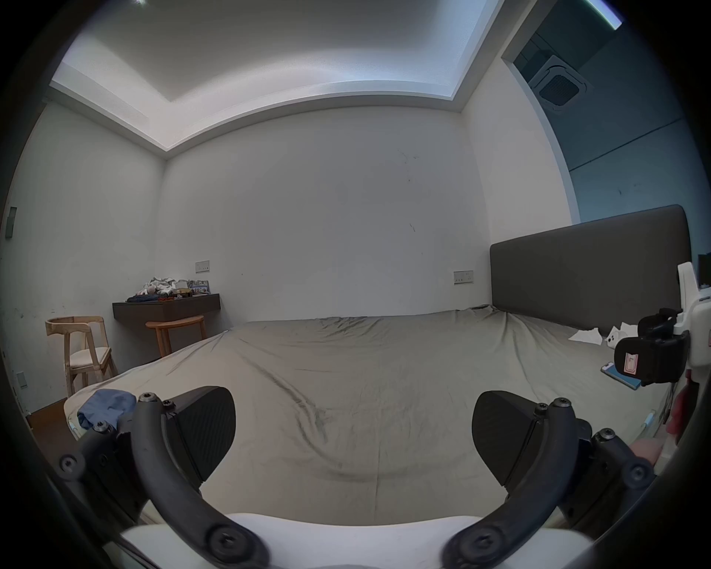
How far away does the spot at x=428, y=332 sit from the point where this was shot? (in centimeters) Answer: Approximately 104.2 centimeters.
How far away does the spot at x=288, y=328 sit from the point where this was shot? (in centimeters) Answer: Approximately 128.8 centimeters.
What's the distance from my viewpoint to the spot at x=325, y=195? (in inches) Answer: Approximately 59.7 inches.
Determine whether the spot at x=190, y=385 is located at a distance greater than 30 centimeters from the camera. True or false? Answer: True.
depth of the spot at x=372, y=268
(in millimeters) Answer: Approximately 1530 millimeters.
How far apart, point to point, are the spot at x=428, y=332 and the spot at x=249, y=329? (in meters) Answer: Approximately 1.114 meters.
